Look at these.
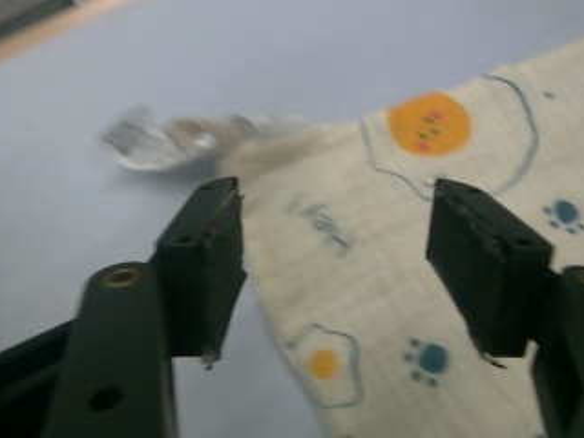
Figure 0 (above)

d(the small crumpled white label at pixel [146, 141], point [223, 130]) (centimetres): 4
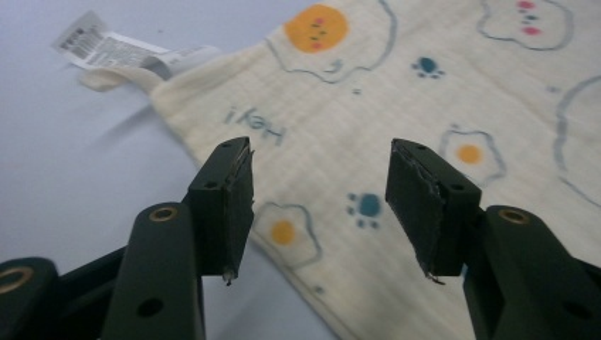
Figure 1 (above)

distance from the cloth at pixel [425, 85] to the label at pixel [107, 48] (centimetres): 18
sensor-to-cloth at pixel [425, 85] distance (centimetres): 16
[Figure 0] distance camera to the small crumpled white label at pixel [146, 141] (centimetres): 19
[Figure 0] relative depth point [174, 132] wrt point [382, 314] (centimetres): 4
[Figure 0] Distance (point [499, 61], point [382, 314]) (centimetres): 14
